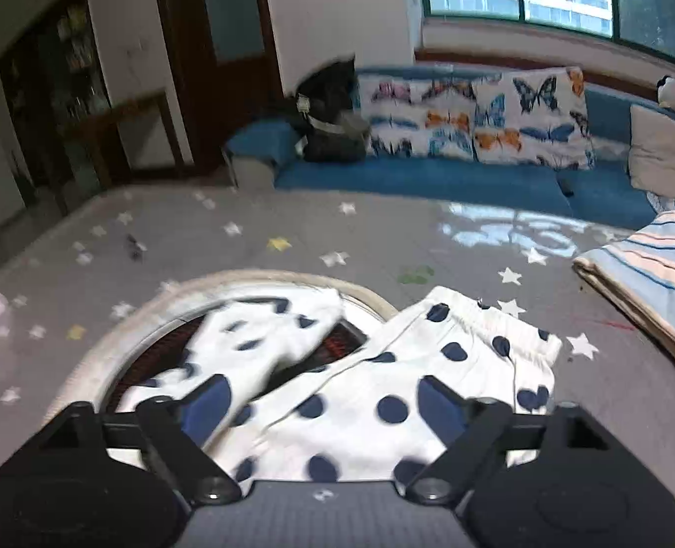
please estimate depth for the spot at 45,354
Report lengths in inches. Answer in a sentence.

The spot at 45,354 appears at a camera distance of 11.6 inches.

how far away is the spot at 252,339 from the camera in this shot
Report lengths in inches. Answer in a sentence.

From the viewpoint of this photo, the spot at 252,339 is 10.9 inches away.

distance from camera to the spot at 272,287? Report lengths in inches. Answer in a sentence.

The spot at 272,287 lies at roughly 13.8 inches from the camera.

